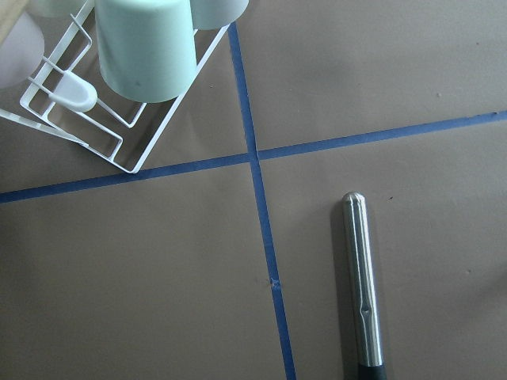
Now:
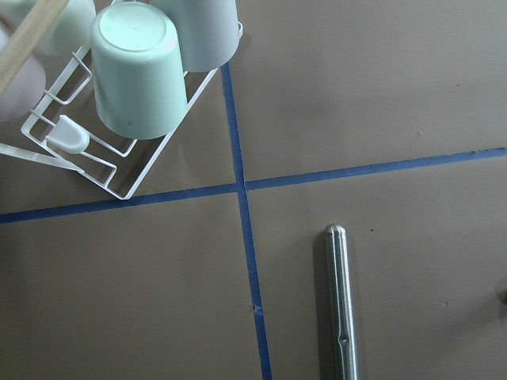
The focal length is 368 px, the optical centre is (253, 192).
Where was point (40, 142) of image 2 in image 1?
[41, 116]
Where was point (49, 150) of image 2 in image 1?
[50, 122]
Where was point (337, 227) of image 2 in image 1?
[356, 195]
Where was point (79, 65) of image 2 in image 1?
[79, 31]
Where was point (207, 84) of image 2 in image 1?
[215, 47]
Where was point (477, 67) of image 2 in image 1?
[497, 24]
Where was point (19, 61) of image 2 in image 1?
[17, 9]
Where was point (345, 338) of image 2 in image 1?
[367, 309]
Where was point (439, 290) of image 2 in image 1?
[462, 257]
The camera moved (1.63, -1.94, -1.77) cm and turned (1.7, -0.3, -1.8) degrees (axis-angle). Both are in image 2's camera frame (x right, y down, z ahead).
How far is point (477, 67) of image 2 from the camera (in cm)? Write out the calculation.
In image 1: (497, 24)
Lens distortion: small
Corrected for the turn = (497, 24) rotated by (-1.7, 0.3, 1.8) degrees = (502, 44)
Shift in x = 502 - 477 = 25 px
Pixels from centre = 502 - 253 = 249 px
Depth = (focal length · move right - pixels from centre · move ahead) / shift = (368 · 1.63 - 249 · (-1.77)) / 25 = (599.84 - (-440.73)) / 25 = 1040.57 / 25 = 41.6 cm
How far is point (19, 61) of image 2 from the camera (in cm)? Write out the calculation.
In image 1: (17, 9)
Lens distortion: small
Corrected for the turn = (17, 9) rotated by (-1.7, 0.3, 1.8) degrees = (29, 16)
Shift in y = 16 - 61 = -45 px
Pixels from centre = 16 - 192 = -176 px
Depth = (focal length · move down - pixels from centre · move ahead) / shift = (368 · (-1.94) - (-176) · (-1.77)) / (-45) = (-713.92 - 311.52) / (-45) = -1025.44 / (-45) = 22.8 cm
